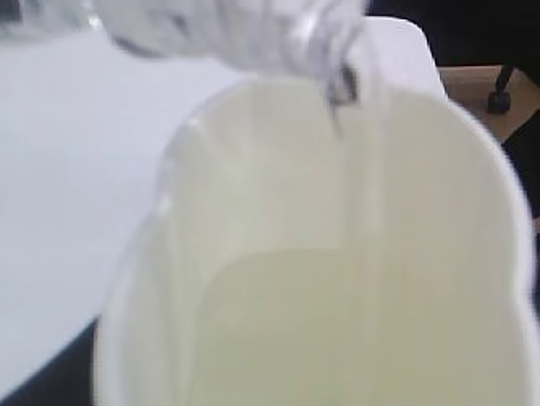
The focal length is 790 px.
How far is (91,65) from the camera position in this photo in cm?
58.3

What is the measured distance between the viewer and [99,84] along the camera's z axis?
560 mm

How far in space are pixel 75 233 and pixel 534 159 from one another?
3.142 ft

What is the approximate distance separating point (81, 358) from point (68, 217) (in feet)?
1.20

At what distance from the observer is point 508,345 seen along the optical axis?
0.09 meters

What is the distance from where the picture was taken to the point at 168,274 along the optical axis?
121 millimetres

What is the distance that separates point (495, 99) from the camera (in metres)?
1.93

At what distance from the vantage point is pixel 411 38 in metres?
0.63

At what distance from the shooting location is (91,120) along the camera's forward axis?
0.52 meters

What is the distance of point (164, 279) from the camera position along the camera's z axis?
113mm

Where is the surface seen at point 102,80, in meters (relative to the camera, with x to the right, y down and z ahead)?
(-0.119, -0.087, 0.566)

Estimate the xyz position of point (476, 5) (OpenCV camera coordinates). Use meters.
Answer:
(0.315, -0.300, 1.178)

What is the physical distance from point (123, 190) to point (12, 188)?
0.205 ft

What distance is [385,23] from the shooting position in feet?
2.13

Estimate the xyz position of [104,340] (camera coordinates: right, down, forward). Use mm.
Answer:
(-19, 16, 96)
